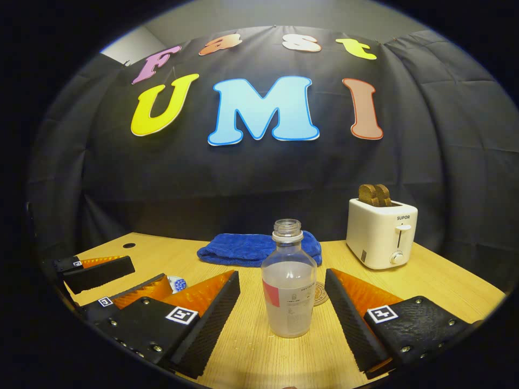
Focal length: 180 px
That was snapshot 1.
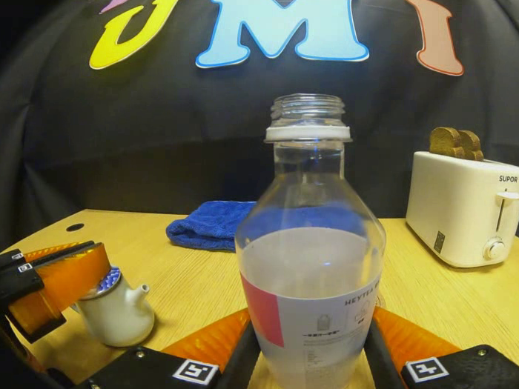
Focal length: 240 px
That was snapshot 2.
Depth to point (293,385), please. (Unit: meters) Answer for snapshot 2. 0.086 m, roughly.
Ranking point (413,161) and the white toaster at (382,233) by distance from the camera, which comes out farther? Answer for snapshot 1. I'd go with point (413,161).
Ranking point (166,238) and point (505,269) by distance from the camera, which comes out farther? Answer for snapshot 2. Looks like point (166,238).
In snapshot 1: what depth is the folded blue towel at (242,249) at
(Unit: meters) The camera is 0.410 m from the folded blue towel at (242,249).
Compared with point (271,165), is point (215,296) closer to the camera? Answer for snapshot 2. Yes
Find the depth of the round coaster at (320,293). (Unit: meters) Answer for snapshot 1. Looks like 0.235 m.
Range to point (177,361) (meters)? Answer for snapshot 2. About 0.066 m from the camera.
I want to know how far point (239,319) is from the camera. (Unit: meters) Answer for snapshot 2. Looks like 0.116 m.
